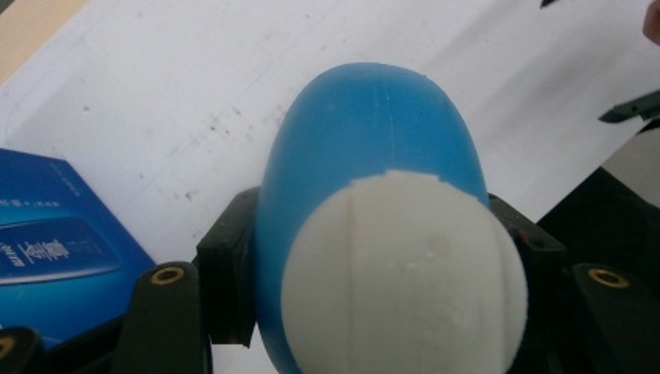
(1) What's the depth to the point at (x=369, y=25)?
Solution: The point at (x=369, y=25) sits 35.2 centimetres from the camera.
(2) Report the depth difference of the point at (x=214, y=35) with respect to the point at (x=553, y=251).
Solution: With the point at (x=553, y=251) set to zero depth, the point at (x=214, y=35) sits at 29.4 centimetres.
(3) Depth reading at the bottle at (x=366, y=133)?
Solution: The bottle at (x=366, y=133) lies at roughly 7.6 centimetres from the camera.
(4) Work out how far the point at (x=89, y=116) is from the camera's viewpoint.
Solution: The estimated depth of the point at (x=89, y=116) from the camera is 37.5 centimetres.
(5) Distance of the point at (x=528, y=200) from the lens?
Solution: From where the picture was taken, the point at (x=528, y=200) is about 33.1 centimetres away.
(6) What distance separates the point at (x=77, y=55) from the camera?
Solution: In camera coordinates, the point at (x=77, y=55) has a depth of 38.0 centimetres.
